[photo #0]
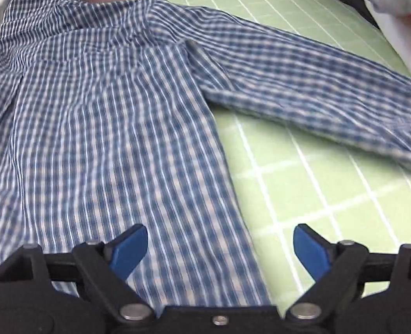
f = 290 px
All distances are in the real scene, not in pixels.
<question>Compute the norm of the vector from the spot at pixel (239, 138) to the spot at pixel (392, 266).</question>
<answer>My estimate is 17.2 cm.</answer>
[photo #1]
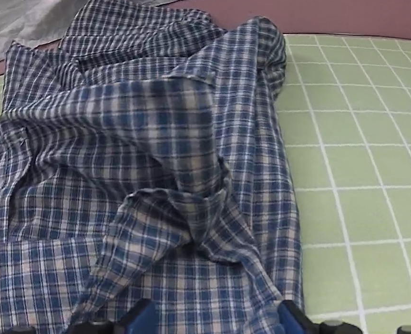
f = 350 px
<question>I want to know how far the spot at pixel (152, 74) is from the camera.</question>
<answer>33.2 cm.</answer>
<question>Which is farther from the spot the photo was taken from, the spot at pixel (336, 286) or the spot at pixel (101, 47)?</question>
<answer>The spot at pixel (101, 47) is the farther one.</answer>
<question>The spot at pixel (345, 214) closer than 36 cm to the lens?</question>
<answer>Yes</answer>
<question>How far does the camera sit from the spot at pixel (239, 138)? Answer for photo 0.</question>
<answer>Approximately 23.4 cm.</answer>
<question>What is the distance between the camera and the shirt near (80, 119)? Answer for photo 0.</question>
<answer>The camera is 26.1 cm from the shirt near (80, 119).</answer>
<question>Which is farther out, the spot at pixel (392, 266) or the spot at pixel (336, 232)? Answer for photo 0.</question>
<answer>My answer is the spot at pixel (336, 232).</answer>
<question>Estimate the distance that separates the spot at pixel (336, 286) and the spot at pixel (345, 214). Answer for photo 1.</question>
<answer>Close to 5.5 cm.</answer>
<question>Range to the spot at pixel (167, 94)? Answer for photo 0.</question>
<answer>It's roughly 24.4 cm from the lens.</answer>
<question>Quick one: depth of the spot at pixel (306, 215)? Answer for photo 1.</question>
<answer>Looks like 22.7 cm.</answer>
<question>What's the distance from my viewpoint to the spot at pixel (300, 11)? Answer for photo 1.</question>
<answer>Looks like 42.0 cm.</answer>
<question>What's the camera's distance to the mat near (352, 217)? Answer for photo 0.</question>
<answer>I'd estimate 18.1 cm.</answer>
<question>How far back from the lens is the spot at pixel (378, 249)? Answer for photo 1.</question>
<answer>Approximately 20.2 cm.</answer>
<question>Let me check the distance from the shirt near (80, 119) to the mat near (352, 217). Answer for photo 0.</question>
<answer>~24.8 cm</answer>
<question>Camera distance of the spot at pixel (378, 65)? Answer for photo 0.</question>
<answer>24.5 cm or so.</answer>
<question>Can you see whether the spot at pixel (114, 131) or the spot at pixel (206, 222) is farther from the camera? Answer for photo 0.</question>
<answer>the spot at pixel (114, 131)</answer>
